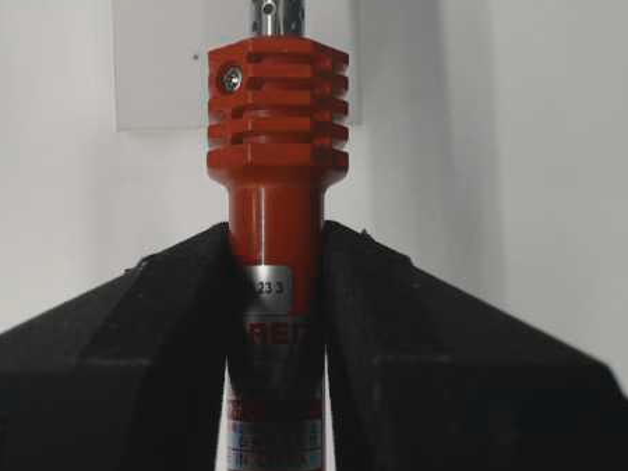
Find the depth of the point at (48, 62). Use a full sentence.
The point at (48, 62) is at a depth of 20.7cm.
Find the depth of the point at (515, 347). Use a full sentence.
The point at (515, 347) is at a depth of 8.5cm.
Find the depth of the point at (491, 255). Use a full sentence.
The point at (491, 255) is at a depth of 22.8cm.
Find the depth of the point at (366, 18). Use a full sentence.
The point at (366, 18) is at a depth of 21.8cm.
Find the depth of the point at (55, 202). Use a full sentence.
The point at (55, 202) is at a depth of 21.0cm.
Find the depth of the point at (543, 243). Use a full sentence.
The point at (543, 243) is at a depth of 23.0cm.
